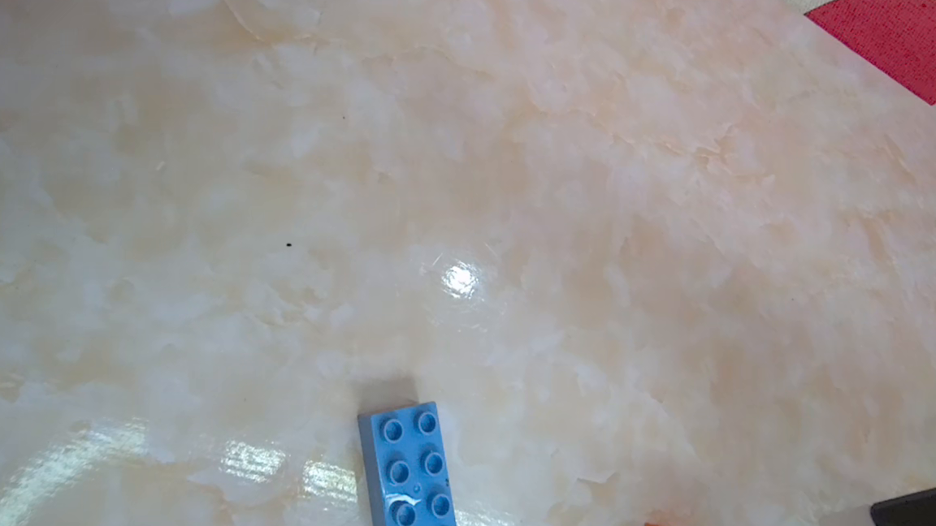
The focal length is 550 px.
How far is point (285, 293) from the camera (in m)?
0.25
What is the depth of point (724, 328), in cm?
34.9
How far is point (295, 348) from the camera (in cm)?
24.5
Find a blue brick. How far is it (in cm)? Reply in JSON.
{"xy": [411, 489], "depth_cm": 23.0}
